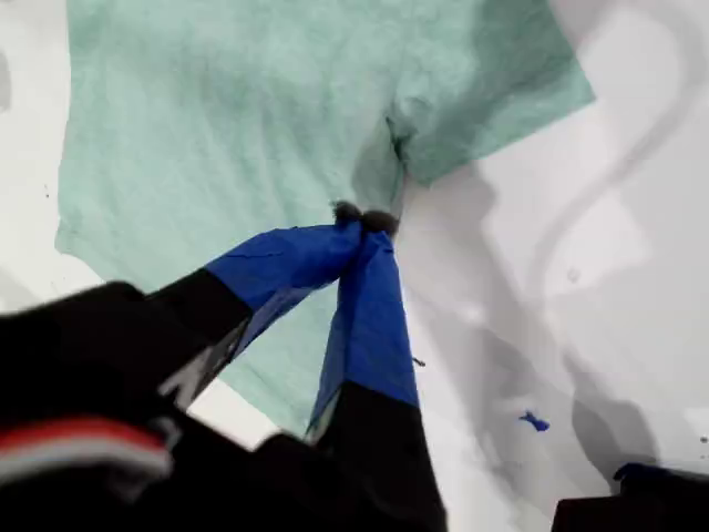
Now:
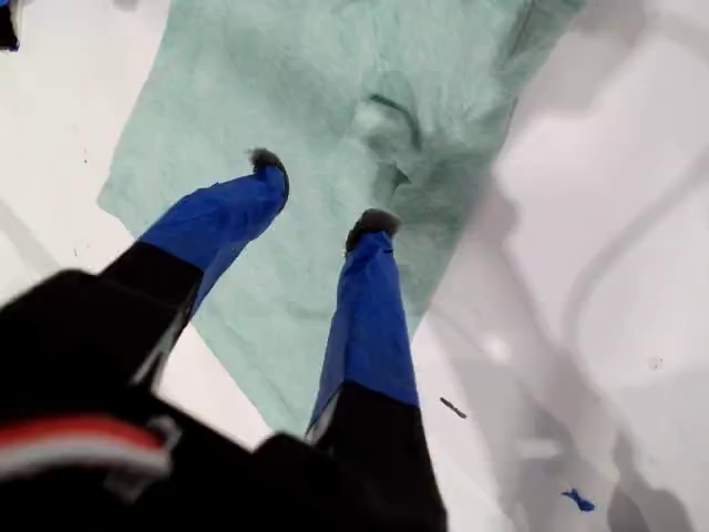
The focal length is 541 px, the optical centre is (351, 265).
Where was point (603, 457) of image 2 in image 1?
[554, 368]
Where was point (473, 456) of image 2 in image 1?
[441, 396]
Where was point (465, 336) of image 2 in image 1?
[409, 281]
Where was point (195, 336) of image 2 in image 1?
hidden
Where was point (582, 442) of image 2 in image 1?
[532, 359]
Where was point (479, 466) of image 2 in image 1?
[448, 405]
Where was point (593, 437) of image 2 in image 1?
[541, 351]
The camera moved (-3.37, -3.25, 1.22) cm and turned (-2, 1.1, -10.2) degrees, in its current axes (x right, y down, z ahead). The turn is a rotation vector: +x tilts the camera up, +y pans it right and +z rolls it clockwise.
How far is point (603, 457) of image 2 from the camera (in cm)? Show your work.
Same point in image 1: (554, 368)
Lens distortion: small
Without the rotation = (554, 368) rotated by (2, -1.1, 10.2) degrees = (521, 381)
Shift in x = 521 − 603 = -82 px
Pixels from centre = 521 − 351 = 170 px
Depth = (focal length × move right − pixels from centre × move ahead) ÷ shift = (541 × (-3.37) − 170 × 1.22) ÷ (-82) = (-1823.17 − 207.4) ÷ (-82) = -2030.57 ÷ (-82) = 24.8 cm
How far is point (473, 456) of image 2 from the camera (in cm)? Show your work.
Same point in image 1: (441, 396)
Lens distortion: small
Without the rotation = (441, 396) rotated by (2, -1.1, 10.2) degrees = (407, 389)
Shift in y = 389 − 456 = -67 px
Pixels from centre = 389 − 265 = 124 px
Depth = (focal length × move down − pixels from centre × move ahead) ÷ shift = (541 × (-3.25) − 124 × 1.22) ÷ (-67) = (-1758.25 − 151.28) ÷ (-67) = -1909.53 ÷ (-67) = 28.5 cm
